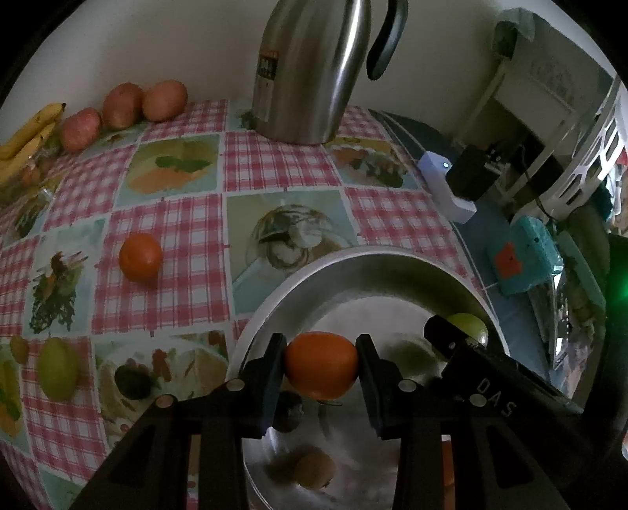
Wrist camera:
Which has the larger depth value, the surface at 121,308 or the surface at 148,403? Answer: the surface at 121,308
In this picture, how far from the camera is the surface at 408,192? (Unit: cm) Answer: 27.3 cm
how far the surface at 509,371 from the surface at 408,192
(Unit: cm) Answer: 25.1 cm
Depth-wise, which is further back, the surface at 287,361 or the surface at 318,116? Answer: the surface at 318,116
Tell me the distance from the viewpoint to the surface at 417,373. (Unit: cm) Answer: 17.2 cm
Using depth, how far is the surface at 318,116 from the surface at 287,361? (Unit: cm) Answer: 26.9 cm
What depth does the camera see the surface at 509,371 at? (Unit: cm) Answer: 6.9 cm
